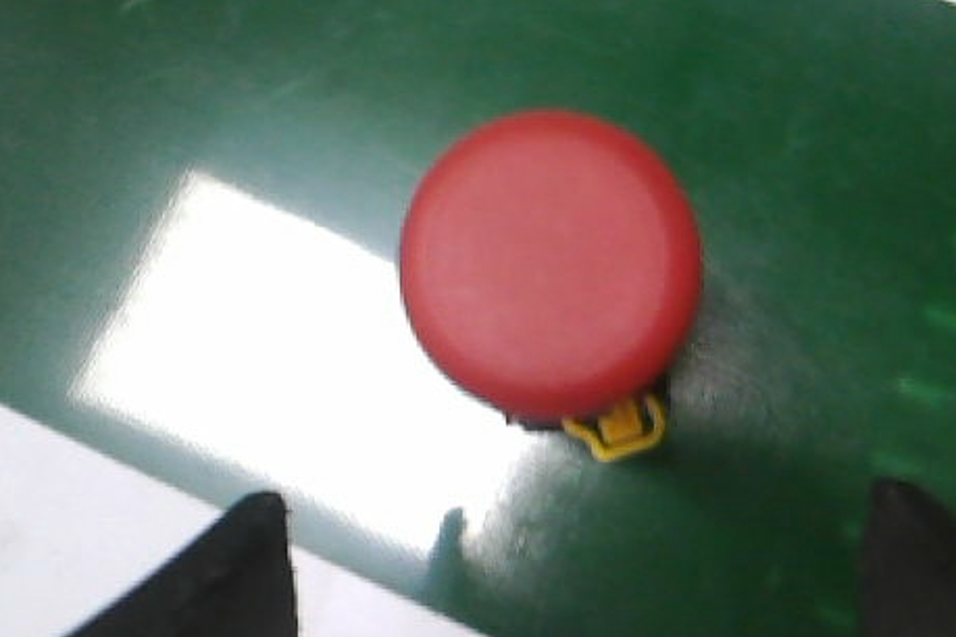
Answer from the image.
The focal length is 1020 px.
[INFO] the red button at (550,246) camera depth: 12.9 centimeters.
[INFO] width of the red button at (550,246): 4.0 centimeters.
